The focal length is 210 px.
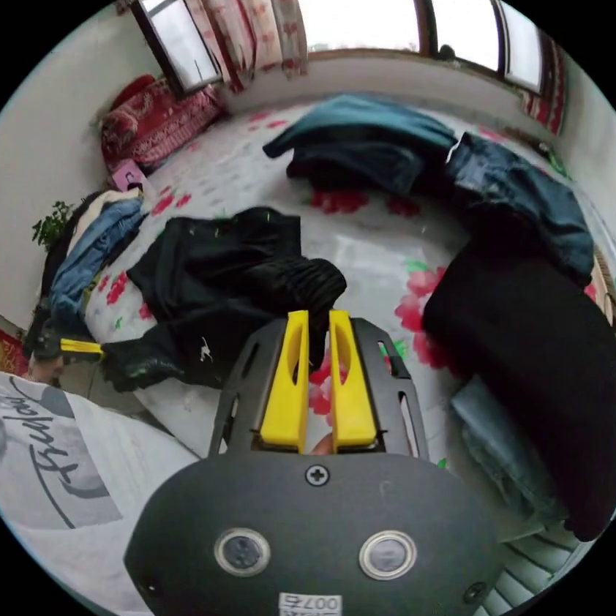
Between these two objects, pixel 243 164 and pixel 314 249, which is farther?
pixel 243 164

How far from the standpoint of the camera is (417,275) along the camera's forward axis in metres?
0.303

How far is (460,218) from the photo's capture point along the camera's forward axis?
0.341 metres

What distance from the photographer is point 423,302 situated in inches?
11.09

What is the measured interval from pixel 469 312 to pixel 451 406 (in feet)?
0.404

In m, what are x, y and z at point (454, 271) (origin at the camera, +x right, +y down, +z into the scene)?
(0.219, -0.058, 0.260)

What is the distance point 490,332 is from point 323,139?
0.437 metres

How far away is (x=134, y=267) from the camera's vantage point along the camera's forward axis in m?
0.444

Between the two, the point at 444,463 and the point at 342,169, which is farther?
the point at 342,169

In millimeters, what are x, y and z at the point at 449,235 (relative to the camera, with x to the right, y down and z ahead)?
(269, -141, 327)

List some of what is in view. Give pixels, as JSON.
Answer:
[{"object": "pants", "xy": [250, 279]}]

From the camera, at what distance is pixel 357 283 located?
12.45 inches

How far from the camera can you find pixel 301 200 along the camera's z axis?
43.4cm

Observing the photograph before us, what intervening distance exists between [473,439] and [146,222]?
103.7 centimetres

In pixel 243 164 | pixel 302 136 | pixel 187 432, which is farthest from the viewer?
pixel 243 164

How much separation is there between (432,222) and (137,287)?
27.88 inches

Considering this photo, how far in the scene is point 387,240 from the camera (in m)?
0.344

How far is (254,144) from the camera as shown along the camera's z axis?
0.698 metres
